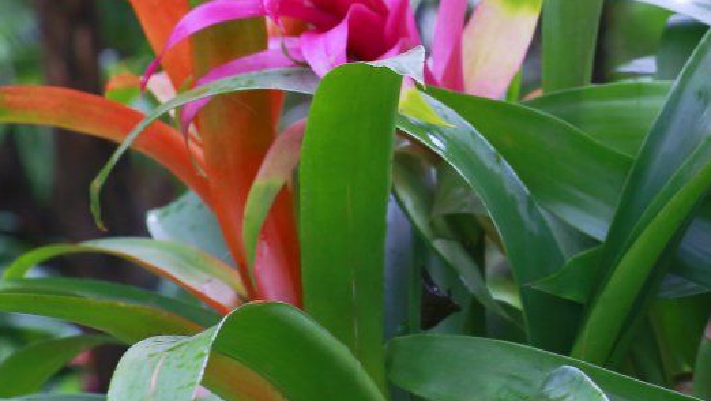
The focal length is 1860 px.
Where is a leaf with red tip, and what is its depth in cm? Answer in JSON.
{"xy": [153, 259], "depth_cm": 71.3}
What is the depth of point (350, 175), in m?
0.622
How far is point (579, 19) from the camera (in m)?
0.738
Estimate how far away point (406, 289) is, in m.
0.723
